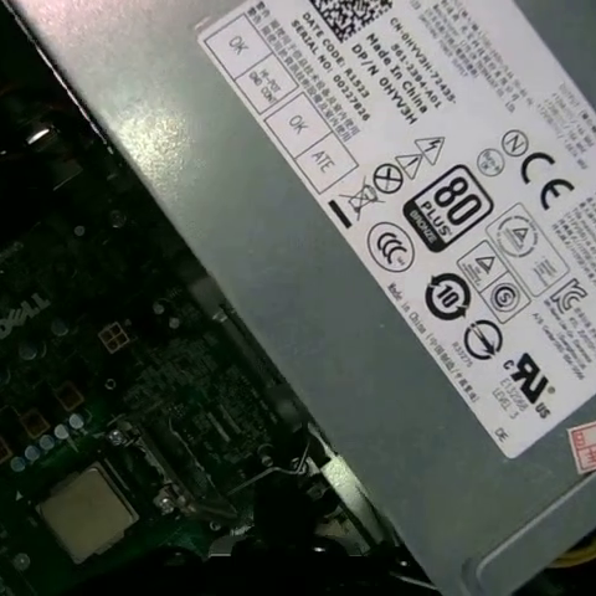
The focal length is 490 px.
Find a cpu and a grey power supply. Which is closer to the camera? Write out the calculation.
Cpu: at (90, 513), depth ≈ 20.2 cm
Grey power supply: at (406, 188), depth ≈ 7.3 cm
Compare the depths: 7.3 < 20.2
Answer: grey power supply
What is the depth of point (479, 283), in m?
0.073
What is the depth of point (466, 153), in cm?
7.3
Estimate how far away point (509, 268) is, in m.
0.073
